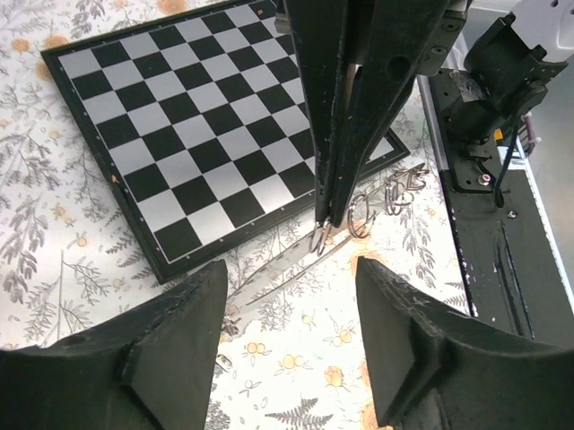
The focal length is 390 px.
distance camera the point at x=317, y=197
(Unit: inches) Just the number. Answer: 6.7
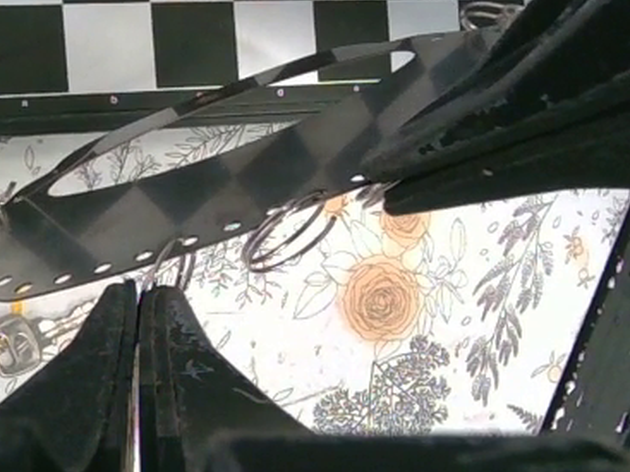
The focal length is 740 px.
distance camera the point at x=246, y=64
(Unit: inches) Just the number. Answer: 12.1
